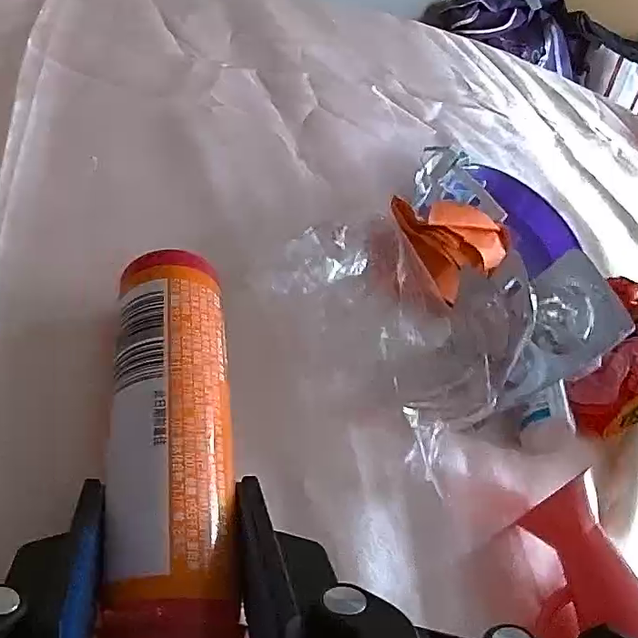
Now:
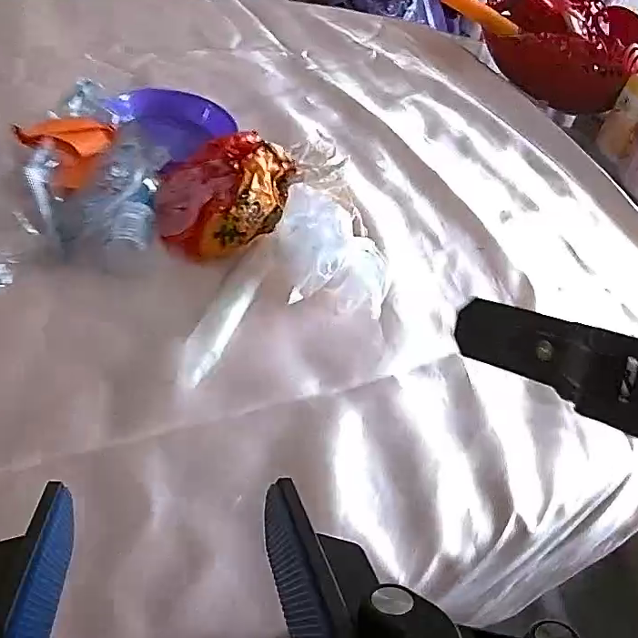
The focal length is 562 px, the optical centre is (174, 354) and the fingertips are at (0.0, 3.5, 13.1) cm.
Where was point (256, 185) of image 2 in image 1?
out of view
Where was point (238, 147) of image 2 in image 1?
out of view
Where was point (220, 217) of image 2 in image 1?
[637, 398]
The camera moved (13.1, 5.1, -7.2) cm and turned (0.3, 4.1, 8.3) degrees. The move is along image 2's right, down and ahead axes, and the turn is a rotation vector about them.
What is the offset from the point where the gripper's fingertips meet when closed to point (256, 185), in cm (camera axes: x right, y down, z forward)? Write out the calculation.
Same point in image 1: out of view, so can't triangulate
Depth by eye: about 23.1 cm
Right of the camera: about 3.5 cm
Down from the camera: about -7.3 cm
From the fingertips = (right, down, depth) - fingertips = (3.5, -7.3, 23.1) - (0.0, 3.5, 13.1) = (3.5, -10.8, 10.0) cm
Between the fingers? no
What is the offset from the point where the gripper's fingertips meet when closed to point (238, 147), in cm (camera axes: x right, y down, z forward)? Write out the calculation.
Same point in image 1: out of view, so can't triangulate
Depth by eye: about 24.0 cm
Right of the camera: about 2.9 cm
Down from the camera: about -9.3 cm
From the fingertips = (right, down, depth) - fingertips = (2.9, -9.3, 24.0) - (0.0, 3.5, 13.1) = (2.9, -12.8, 10.9) cm
Between the fingers? no
